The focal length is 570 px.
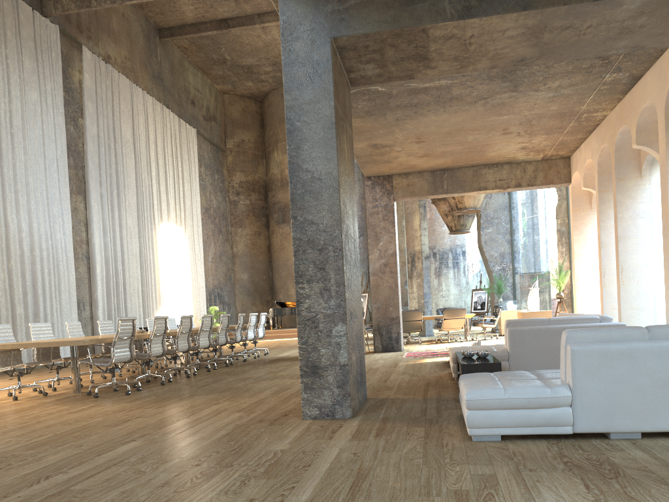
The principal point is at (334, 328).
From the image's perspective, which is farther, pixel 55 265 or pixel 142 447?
pixel 55 265

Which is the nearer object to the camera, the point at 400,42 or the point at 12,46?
the point at 400,42

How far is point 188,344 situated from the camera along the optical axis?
9.73 meters

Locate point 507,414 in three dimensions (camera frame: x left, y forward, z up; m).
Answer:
(-1.15, 3.82, -0.57)

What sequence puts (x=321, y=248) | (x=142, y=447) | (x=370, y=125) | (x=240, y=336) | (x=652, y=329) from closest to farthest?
(x=652, y=329) < (x=142, y=447) < (x=321, y=248) < (x=370, y=125) < (x=240, y=336)

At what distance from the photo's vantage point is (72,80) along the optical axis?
1553 centimetres

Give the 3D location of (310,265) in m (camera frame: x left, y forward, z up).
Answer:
(0.21, 4.99, 0.55)

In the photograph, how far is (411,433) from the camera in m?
4.23

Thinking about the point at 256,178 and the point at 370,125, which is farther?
the point at 256,178

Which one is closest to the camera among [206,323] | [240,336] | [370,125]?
[370,125]

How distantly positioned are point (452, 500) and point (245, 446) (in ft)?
5.99

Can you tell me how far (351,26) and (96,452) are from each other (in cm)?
400

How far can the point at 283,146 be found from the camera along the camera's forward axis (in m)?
26.8

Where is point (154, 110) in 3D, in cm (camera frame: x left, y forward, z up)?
(619, 1976, 752)

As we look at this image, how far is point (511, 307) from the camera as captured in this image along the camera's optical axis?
84.7 feet

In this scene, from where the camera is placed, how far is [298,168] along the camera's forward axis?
196 inches

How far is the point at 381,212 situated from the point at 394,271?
1324 millimetres

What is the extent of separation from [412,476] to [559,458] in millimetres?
904

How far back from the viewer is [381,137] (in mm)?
9748

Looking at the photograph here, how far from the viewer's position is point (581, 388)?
12.3 ft

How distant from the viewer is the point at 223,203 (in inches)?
1041

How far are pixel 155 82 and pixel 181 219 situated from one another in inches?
189

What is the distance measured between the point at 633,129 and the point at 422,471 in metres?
7.17
